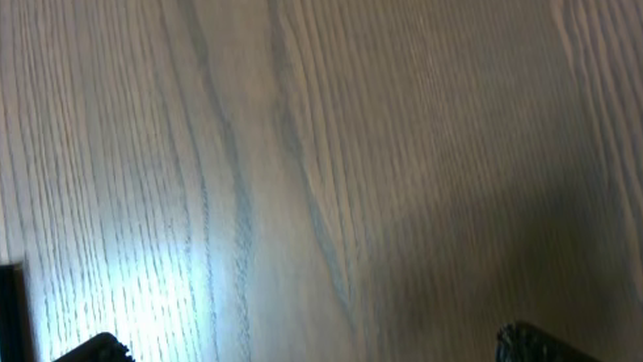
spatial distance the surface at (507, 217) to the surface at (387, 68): 12 centimeters
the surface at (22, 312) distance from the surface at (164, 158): 13 centimeters
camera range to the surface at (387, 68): 29 centimeters
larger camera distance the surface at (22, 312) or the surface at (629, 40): The surface at (629, 40)
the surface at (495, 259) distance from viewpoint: 27 centimeters
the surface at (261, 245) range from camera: 27 centimeters
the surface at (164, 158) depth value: 28 centimeters
